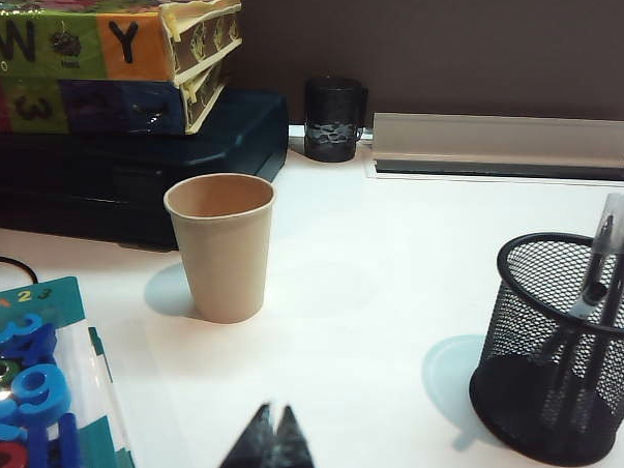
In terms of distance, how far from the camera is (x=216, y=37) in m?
0.51

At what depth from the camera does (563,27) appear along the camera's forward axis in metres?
0.63

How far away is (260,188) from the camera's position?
34.7cm

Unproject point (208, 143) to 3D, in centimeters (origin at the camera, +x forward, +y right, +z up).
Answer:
(42.9, -9.4, 8.2)

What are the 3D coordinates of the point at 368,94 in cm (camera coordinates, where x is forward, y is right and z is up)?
(68.7, 8.3, 20.4)

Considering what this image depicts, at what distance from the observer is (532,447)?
0.837 ft

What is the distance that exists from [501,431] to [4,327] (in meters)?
0.29

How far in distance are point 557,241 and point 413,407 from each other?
0.13 m

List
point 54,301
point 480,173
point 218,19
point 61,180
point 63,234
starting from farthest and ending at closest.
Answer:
point 480,173 > point 218,19 > point 63,234 > point 61,180 > point 54,301

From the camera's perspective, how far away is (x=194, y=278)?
13.06 inches

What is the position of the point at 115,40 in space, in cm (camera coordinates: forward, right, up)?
(37.3, -15.3, 15.1)

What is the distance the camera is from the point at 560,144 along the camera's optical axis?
26.69 inches

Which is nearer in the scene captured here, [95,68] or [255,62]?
[95,68]

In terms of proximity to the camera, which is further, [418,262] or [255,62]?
[255,62]

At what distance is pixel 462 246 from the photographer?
457mm

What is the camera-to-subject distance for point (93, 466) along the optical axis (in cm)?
19.8

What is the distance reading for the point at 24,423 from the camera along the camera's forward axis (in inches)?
8.10

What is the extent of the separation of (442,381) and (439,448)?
0.05 meters

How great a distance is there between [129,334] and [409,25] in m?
0.53

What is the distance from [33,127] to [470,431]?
1.423 feet

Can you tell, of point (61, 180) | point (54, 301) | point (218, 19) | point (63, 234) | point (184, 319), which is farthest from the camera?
point (218, 19)

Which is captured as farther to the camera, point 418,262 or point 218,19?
point 218,19
